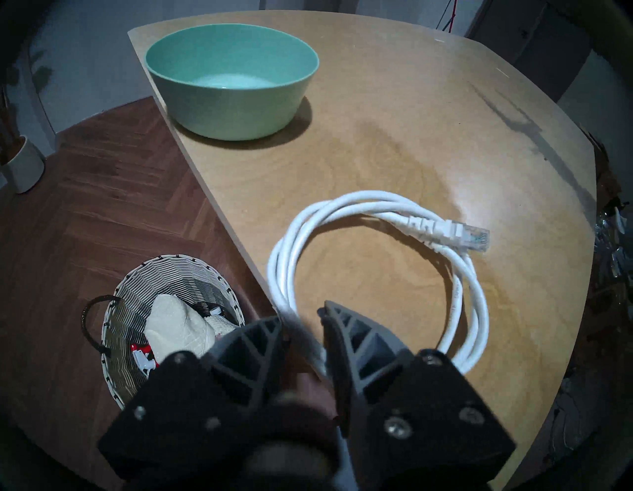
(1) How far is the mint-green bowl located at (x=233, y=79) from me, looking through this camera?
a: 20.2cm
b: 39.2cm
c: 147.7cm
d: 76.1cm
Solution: a
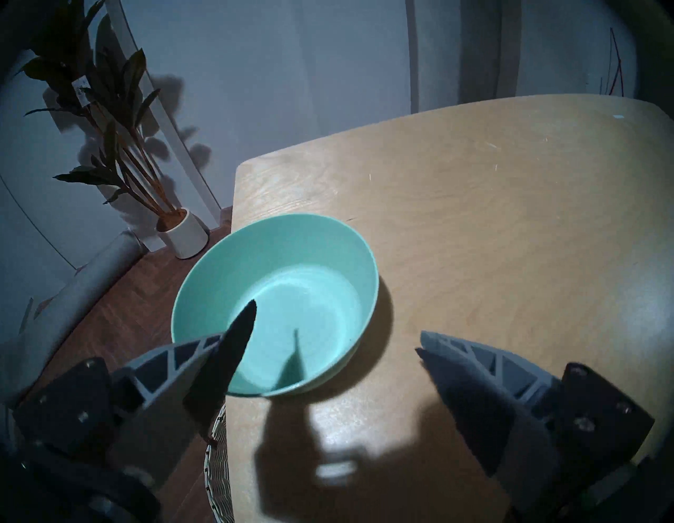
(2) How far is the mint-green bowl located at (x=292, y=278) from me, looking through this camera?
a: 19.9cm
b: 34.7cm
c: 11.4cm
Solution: a
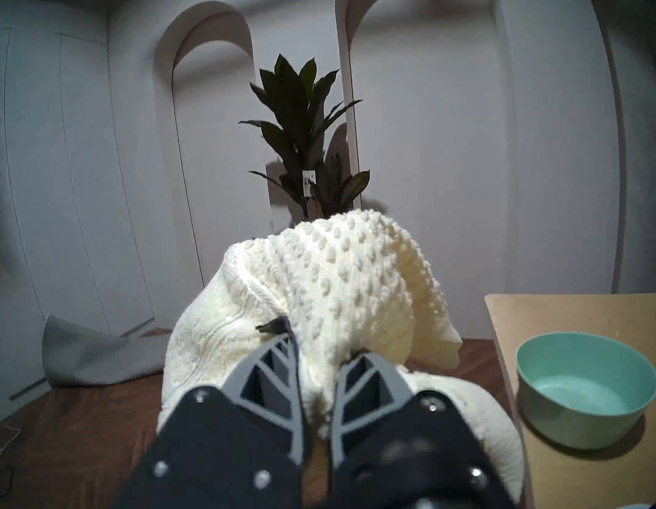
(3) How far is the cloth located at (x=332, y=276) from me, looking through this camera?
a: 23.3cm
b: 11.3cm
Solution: b
